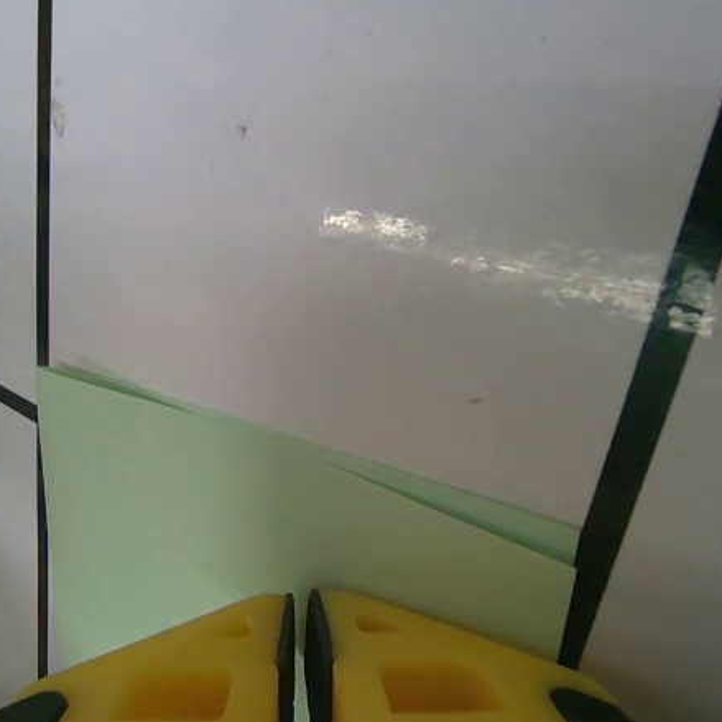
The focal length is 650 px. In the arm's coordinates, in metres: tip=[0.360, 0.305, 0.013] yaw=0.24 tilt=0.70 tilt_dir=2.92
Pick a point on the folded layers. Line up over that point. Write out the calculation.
Folded layers: at (245, 512)
Going straight down, the gripper lands at: (312, 620)
Gap right in the image ~ -0.011 m
Gap up in the image ~ 0.015 m
Image right, in the arm's axes = (cos(yaw), sin(yaw)) = (cos(0.24), sin(0.24)) = (0.971, 0.238)
Image up, in the arm's axes = (-sin(yaw), cos(yaw)) = (-0.238, 0.971)
Move = gap right * image right + gap up * image up = -0.011 * (0.971, 0.238) + 0.015 * (-0.238, 0.971) = (-0.014, 0.012) m
Target = tip + move = (0.360, 0.305) + (-0.014, 0.012) = (0.346, 0.317) m
Length of the move = sqrt((-0.014)**2 + 0.012**2) = 0.018 m
Lined up to begin with (within 0.02 m)? 0.018 < 0.02, so yes
